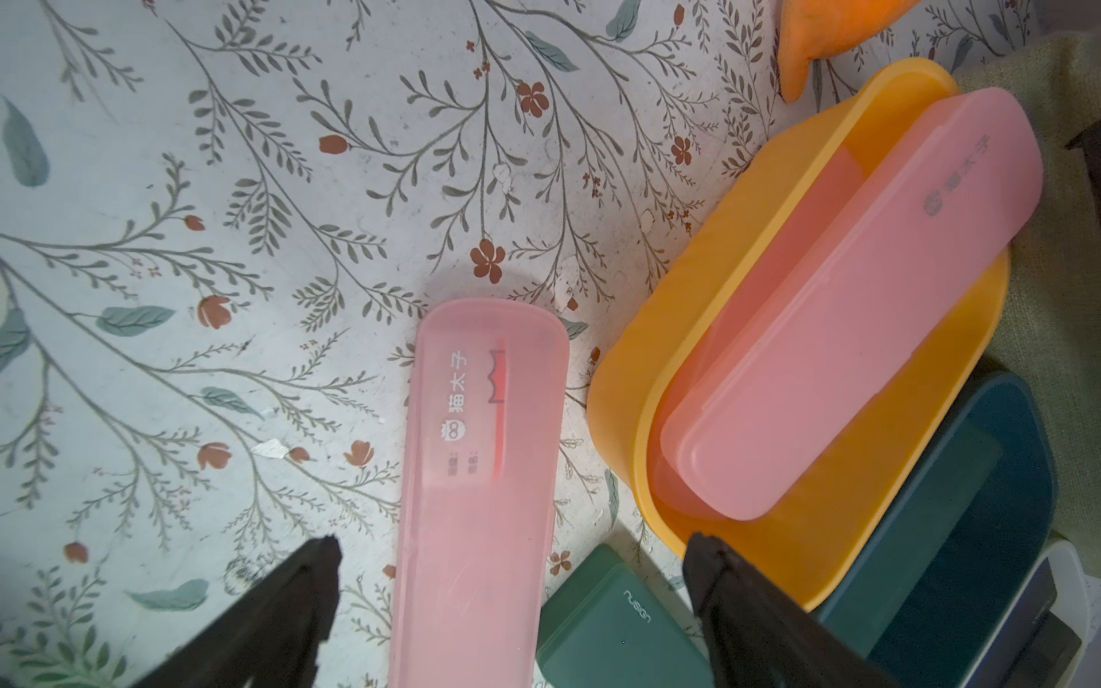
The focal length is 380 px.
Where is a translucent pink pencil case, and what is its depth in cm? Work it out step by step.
Pixel: (487, 395)
Edge pixels: (402, 489), (553, 503)
Span in pixels = sqrt((553 - 402)^2 + (503 - 489)^2) = 152 px
Physical span ≈ 7.2 cm
Distance = focal length * physical span / span in pixels = 380 * 7.2 / 152 = 18.0 cm
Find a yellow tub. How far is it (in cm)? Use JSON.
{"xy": [804, 543], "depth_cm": 20.5}
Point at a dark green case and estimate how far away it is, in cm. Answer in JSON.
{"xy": [613, 641], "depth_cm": 20.4}
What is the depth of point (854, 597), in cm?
22.1
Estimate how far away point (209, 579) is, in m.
0.164
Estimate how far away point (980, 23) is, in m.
0.276
